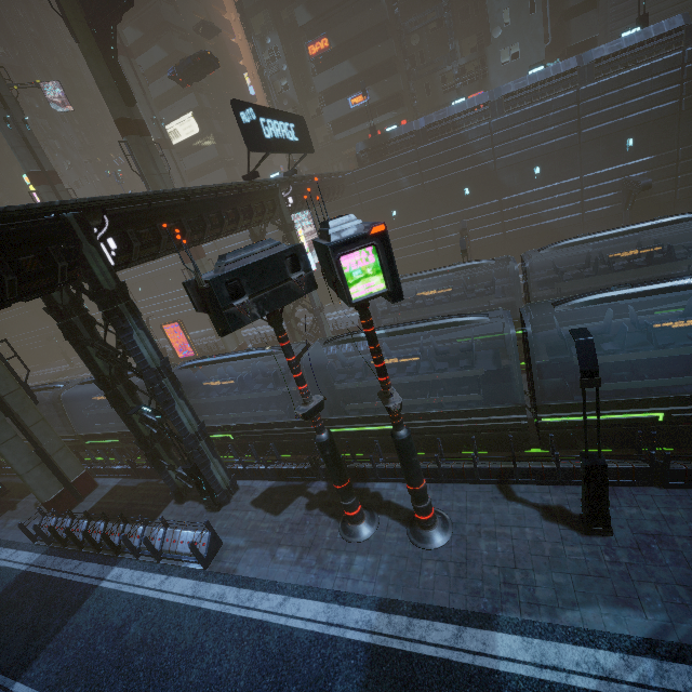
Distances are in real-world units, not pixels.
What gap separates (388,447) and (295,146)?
54.3 ft

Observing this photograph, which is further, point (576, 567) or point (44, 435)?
point (44, 435)

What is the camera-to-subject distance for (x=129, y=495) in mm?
17453

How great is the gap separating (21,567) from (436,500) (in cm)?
1812

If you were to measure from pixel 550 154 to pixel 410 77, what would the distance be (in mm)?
18464

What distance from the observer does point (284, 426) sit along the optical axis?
50.9 ft

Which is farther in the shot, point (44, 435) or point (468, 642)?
point (44, 435)

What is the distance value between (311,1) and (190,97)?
63.8ft

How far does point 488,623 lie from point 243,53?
86.4 metres

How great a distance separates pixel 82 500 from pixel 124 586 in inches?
332

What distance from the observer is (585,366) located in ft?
25.0

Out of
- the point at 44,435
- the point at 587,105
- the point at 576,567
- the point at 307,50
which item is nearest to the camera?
the point at 576,567

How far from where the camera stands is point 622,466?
10.0 meters

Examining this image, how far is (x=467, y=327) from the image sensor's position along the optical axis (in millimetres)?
17938

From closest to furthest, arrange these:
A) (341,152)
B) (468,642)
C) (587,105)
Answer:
(468,642) → (587,105) → (341,152)

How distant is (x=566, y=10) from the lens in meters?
33.6

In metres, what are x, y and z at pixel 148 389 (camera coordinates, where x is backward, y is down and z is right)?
(-12.69, 1.61, -7.24)

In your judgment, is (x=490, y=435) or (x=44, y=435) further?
(x=44, y=435)

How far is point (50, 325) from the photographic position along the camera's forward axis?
56406 mm

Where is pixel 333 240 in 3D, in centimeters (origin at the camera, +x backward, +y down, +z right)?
(-664, -202, -24)

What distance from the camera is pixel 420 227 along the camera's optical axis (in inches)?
1291

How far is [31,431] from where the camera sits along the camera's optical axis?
1683 centimetres

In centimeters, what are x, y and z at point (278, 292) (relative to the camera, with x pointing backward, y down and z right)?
(-846, -131, -165)
